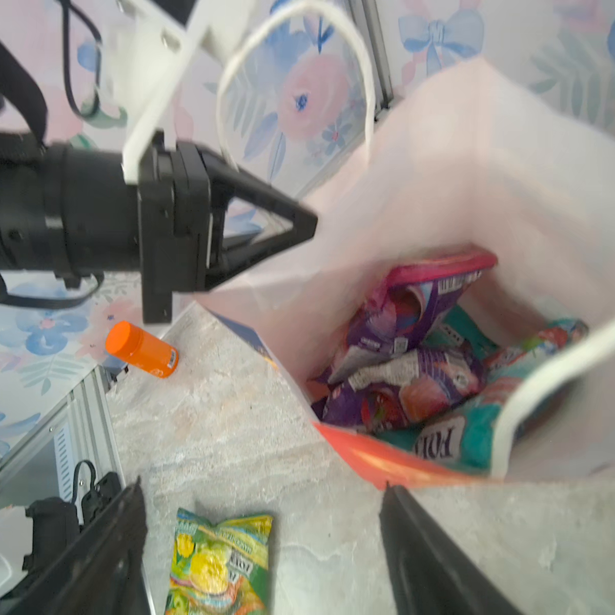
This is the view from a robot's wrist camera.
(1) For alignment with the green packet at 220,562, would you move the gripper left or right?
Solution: left
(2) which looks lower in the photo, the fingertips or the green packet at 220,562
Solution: the green packet at 220,562
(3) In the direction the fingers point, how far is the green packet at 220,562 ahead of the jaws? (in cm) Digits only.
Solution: 15.2
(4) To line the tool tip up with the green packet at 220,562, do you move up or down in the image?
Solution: down
